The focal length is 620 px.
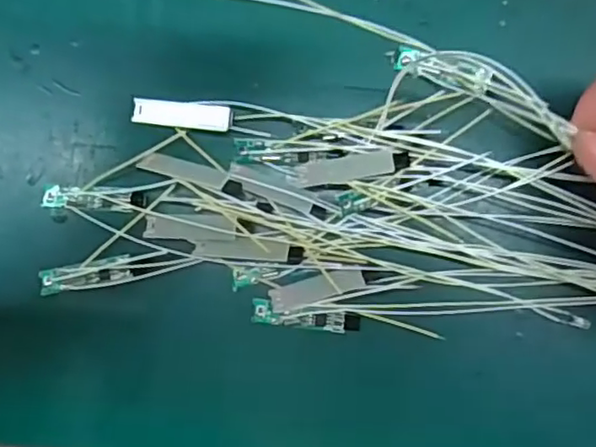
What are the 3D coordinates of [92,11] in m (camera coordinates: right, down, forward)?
(-0.073, -0.075, 0.220)

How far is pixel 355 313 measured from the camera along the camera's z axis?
212 millimetres

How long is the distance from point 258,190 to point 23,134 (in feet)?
0.285

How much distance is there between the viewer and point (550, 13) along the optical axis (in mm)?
216

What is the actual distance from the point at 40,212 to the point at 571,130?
0.176 metres

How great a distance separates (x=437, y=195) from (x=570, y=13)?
3.07 inches

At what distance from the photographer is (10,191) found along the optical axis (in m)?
0.219

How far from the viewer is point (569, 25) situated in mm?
214

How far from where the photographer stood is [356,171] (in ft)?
0.662

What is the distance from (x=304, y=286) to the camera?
0.210 meters

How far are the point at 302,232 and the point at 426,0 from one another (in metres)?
0.092

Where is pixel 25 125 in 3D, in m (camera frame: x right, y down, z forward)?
(-0.096, -0.035, 0.220)

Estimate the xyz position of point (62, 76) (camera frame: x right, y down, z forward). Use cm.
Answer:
(-8.3, -5.2, 22.1)

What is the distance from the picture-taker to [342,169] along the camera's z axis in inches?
7.98

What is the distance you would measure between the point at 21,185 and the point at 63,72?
0.140 ft

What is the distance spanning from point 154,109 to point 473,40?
11.2 cm

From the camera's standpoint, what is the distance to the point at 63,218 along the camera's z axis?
21.7cm

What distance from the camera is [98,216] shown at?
215 mm
